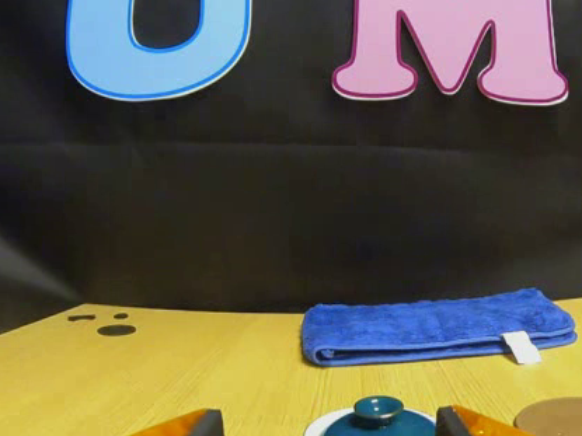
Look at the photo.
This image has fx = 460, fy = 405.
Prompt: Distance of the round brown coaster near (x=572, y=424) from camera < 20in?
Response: Yes

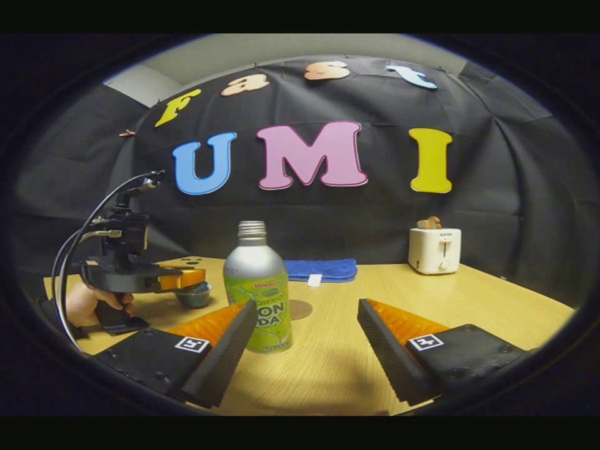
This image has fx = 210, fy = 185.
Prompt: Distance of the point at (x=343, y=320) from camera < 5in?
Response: No

